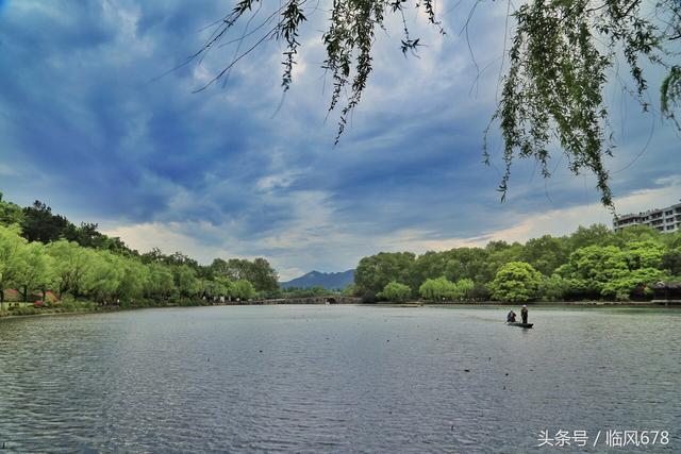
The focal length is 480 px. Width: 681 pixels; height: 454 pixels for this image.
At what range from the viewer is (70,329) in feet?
137

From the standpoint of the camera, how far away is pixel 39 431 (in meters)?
12.4

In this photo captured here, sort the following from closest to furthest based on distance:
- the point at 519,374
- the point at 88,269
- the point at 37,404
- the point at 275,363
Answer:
the point at 37,404
the point at 519,374
the point at 275,363
the point at 88,269

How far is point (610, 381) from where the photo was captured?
19031 millimetres

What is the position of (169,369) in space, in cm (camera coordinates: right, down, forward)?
(-796, 664, 2234)

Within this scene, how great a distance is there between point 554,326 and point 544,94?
1837 inches

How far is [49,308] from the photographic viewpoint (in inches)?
2613

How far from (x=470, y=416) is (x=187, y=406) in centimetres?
880

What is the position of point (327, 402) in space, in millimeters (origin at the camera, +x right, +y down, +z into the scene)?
(-441, 5821, 15898)

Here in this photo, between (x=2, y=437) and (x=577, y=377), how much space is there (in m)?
19.8

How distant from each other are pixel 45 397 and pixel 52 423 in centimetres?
364

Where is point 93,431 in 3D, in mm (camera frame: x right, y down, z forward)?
(-6514, 5379, 12625)

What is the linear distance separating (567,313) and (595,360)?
5176cm

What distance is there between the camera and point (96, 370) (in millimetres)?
21656

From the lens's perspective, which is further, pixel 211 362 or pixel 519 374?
pixel 211 362

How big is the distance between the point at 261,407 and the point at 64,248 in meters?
72.3

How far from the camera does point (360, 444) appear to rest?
11.7m

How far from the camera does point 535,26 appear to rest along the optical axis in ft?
14.5

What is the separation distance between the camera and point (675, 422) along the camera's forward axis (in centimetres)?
1318

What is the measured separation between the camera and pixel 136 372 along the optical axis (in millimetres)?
21406

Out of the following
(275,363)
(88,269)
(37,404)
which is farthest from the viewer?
(88,269)

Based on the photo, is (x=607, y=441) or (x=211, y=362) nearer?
(x=607, y=441)
